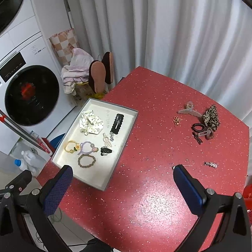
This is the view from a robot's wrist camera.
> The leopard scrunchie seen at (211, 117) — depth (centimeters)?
40.8 cm
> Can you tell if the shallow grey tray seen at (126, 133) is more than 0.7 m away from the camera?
no
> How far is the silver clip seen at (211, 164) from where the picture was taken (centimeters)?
33.6 cm
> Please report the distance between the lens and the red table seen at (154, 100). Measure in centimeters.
49.9 cm
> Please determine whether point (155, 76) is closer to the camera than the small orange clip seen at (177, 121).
no
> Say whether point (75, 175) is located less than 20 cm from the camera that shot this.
no
